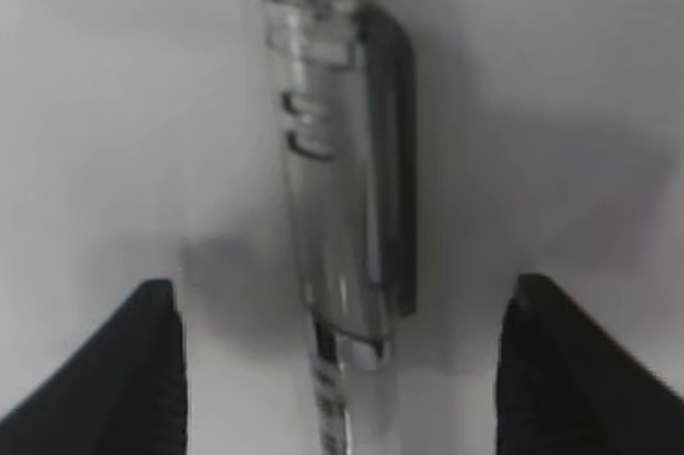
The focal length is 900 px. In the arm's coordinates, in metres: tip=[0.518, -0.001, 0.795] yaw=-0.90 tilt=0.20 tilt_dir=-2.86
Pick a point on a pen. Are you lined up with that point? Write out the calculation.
Pen: pixel (347, 315)
Where the gripper would land: (338, 304)
Gap right in the image ≈ 0.001 m
Gap up in the image ≈ 0.007 m
Image right, in the arm's axes = (cos(yaw), sin(yaw)) = (cos(-0.90), sin(-0.90)) = (0.622, -0.783)
Image up, in the arm's axes = (-sin(yaw), cos(yaw)) = (0.783, 0.622)
Move = gap right × image right + gap up × image up = 0.001 × (0.622, -0.783) + 0.007 × (0.783, 0.622) = (0.006, 0.004) m
New position = tip + move = (0.518, -0.001) + (0.006, 0.004) = (0.524, 0.003) m
Length of the move = √(0.006² + 0.004²) = 0.007 m
Lined up (within 0.02 m)? 0.007 < 0.02, so yes
